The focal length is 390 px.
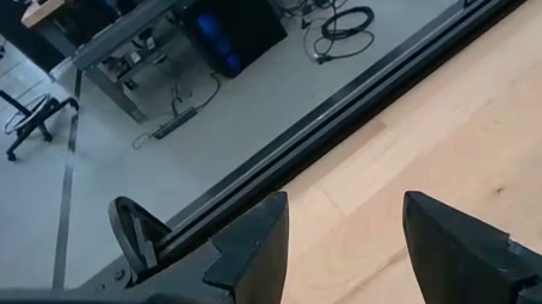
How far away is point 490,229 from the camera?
0.248 ft

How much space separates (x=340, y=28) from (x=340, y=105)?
6.181ft

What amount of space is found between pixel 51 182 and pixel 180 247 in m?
2.661

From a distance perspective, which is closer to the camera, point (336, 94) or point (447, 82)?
point (447, 82)

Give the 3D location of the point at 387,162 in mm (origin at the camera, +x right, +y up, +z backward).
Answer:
(89, -8, -289)

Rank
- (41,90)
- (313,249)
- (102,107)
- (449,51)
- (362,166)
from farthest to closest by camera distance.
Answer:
1. (41,90)
2. (102,107)
3. (449,51)
4. (362,166)
5. (313,249)

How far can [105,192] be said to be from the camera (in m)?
2.201

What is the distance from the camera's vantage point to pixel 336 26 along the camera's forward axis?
211.0 centimetres

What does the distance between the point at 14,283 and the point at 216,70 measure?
1.527 metres

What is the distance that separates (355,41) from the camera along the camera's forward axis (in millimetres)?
1933

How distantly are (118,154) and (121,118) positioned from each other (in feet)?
1.409

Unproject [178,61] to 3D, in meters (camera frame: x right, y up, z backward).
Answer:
(-0.670, 0.668, -2.920)

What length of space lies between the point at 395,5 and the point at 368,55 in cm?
40.6

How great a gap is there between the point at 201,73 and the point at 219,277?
2643mm

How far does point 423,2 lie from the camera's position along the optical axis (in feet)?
6.076

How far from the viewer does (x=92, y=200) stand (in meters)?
2.214

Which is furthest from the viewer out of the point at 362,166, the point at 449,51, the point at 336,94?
the point at 336,94

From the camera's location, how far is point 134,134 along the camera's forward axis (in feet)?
8.236

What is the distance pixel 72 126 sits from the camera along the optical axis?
10.278 ft

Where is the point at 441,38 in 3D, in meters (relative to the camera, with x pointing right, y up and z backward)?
(0.149, 0.099, -0.323)

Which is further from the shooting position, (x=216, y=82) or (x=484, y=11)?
(x=216, y=82)

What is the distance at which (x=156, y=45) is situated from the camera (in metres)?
2.657

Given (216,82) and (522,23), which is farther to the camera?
(216,82)
